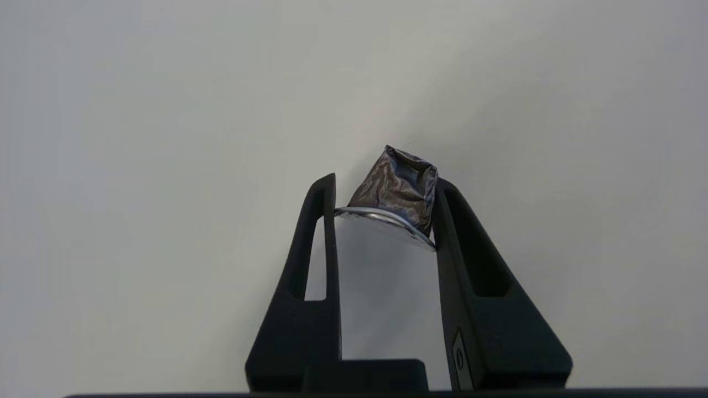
Of the spot at (607, 383) and the coffee capsule at (397, 185), the one with the larger depth is the spot at (607, 383).
Compared with the spot at (665, 359), the spot at (101, 255) is farther from the lens by 30 mm.
Along the camera's viewing axis, the spot at (23, 279) is 194 mm out.
The estimated depth of the spot at (287, 178) from the camera is 170 mm.
